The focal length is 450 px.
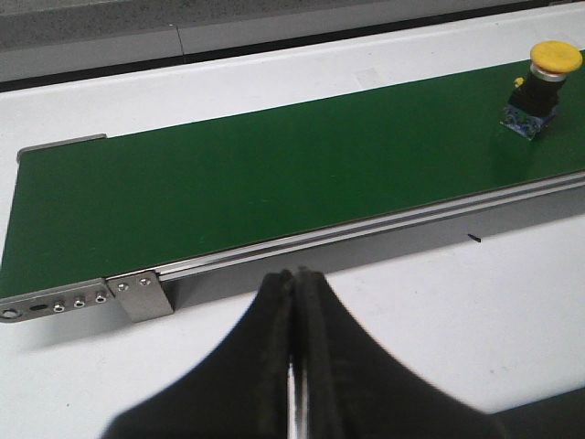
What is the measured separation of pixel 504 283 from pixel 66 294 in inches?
13.61

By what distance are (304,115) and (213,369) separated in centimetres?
37.0

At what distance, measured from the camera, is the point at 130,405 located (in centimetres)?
32.9

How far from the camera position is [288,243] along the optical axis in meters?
0.342

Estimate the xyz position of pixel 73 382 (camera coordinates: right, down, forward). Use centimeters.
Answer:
(-16.7, 13.9, 34.4)

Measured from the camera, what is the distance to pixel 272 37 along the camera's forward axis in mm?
607

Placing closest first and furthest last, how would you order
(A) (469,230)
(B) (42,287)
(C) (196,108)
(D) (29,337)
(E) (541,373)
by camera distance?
(B) (42,287) → (E) (541,373) → (D) (29,337) → (A) (469,230) → (C) (196,108)

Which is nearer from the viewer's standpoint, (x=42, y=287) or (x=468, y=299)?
(x=42, y=287)

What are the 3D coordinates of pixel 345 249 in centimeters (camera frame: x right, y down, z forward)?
(4.9, 4.6, 41.2)

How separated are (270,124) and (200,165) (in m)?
0.078

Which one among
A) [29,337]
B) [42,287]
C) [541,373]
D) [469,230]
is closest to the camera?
[42,287]

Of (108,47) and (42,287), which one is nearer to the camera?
(42,287)

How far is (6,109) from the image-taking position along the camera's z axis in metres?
0.550

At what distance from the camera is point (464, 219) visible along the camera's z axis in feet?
1.410

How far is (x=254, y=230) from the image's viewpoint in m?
0.343

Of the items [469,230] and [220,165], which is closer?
[220,165]

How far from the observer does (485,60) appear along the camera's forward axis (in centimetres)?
59.1

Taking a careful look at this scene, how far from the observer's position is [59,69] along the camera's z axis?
1.876 feet

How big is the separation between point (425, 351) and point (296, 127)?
0.220m

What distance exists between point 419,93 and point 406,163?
97 millimetres

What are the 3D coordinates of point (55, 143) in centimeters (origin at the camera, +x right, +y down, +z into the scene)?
(-21.6, -5.1, 41.0)

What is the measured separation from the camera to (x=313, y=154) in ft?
1.289

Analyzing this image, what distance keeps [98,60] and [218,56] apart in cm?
15.2
